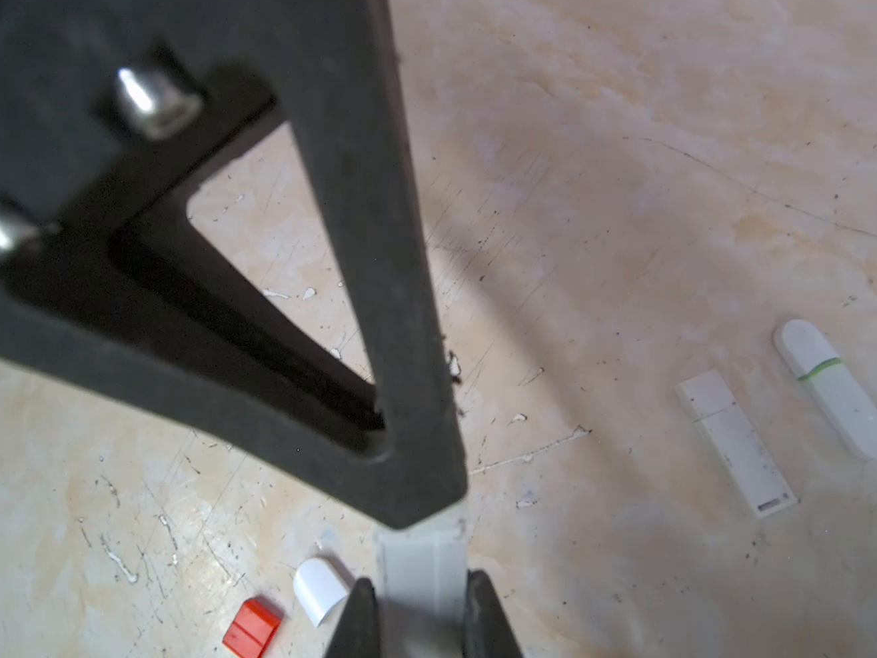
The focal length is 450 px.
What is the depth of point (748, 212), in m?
0.23
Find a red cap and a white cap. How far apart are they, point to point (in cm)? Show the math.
Red cap: pixel (254, 624), depth ≈ 17.9 cm
White cap: pixel (321, 588), depth ≈ 18.2 cm
Gap across the image ≈ 2.9 cm
Depth gap = 18.2 - 17.9 = 0.3 cm
Total distance = √(gap across the image² + depth gap²) = √(2.9² + 0.3²) = 2.9 cm
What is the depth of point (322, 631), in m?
0.18
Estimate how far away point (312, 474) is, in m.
0.07
